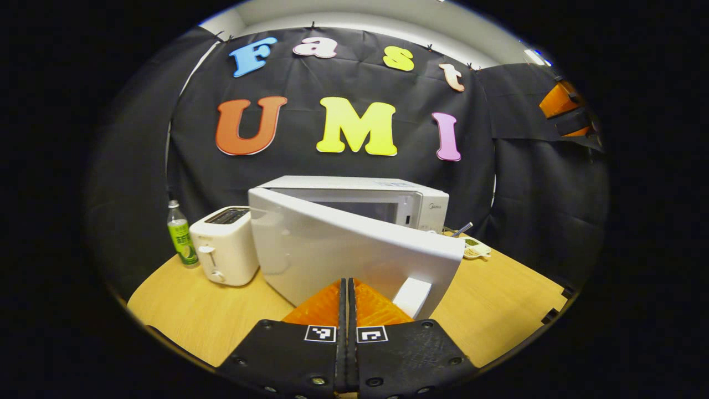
(1) How far is the spot at pixel x=307, y=148 from where the picture was taken?
Solution: 62.7cm
(2) I need to know which is nearer the camera, the spot at pixel x=342, y=137 or the spot at pixel x=447, y=251.
Solution: the spot at pixel x=447, y=251
(3) Say the depth of the spot at pixel x=379, y=117.
Solution: 67.1cm
